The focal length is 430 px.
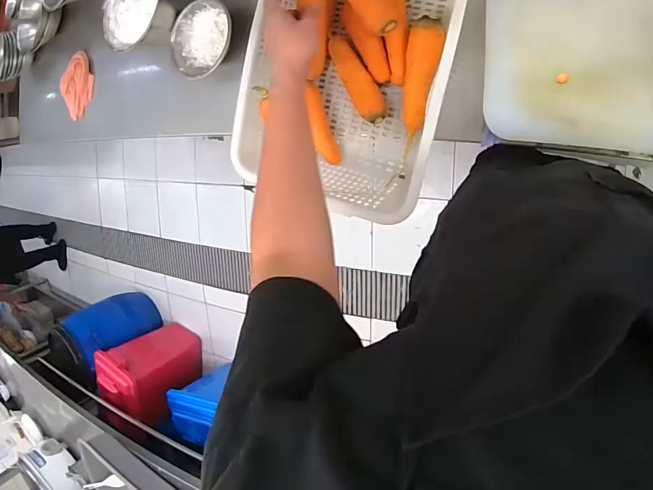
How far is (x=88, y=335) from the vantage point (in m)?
2.185

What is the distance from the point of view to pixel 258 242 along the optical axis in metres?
0.459

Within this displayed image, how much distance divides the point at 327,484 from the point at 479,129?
1.746 feet

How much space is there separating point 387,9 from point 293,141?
228 mm

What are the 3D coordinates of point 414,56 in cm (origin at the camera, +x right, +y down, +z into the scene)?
(11.8, -26.6, 55.7)

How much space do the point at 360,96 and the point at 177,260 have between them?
2011 mm

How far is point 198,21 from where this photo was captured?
73.6 cm

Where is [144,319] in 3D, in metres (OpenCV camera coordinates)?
(-1.061, 0.425, 2.298)

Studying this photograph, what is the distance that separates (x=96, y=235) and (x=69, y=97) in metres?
2.001

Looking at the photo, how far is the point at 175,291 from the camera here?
2441mm

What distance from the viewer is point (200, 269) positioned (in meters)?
2.303

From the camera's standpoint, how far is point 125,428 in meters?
1.767

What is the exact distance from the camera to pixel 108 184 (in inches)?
98.86

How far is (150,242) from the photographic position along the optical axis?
243.5 centimetres

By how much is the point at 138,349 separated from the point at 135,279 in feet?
2.162

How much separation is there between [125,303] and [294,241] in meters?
2.388

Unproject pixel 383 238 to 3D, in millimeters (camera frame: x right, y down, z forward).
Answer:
(225, -25, 1683)

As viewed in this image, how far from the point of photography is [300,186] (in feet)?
1.546
